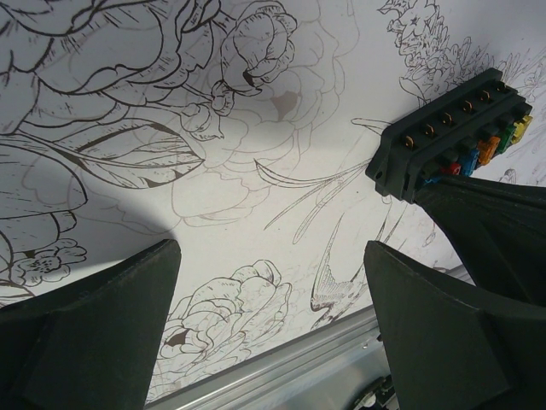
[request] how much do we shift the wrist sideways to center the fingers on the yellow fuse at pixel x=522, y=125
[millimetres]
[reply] right 156
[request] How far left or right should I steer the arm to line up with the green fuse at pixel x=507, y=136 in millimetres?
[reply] right 146
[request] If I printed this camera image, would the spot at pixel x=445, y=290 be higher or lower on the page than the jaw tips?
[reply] lower
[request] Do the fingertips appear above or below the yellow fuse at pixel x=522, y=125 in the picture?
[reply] below
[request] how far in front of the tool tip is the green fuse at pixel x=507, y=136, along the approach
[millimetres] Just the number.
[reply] 77
